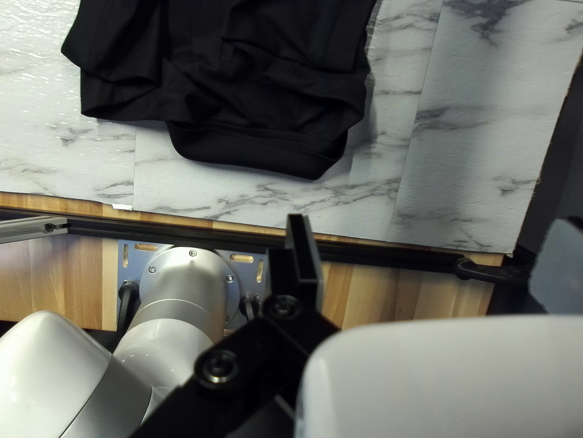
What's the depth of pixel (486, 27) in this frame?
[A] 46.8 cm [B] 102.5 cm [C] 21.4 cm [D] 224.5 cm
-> [A] 46.8 cm
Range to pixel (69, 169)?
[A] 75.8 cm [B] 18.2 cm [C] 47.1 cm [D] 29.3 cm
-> [C] 47.1 cm
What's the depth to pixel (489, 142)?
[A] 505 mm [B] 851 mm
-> [A] 505 mm
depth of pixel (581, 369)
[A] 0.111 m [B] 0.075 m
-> [B] 0.075 m
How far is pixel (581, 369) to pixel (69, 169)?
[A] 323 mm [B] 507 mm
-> [B] 507 mm
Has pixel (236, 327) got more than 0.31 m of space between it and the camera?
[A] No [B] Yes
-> [B] Yes
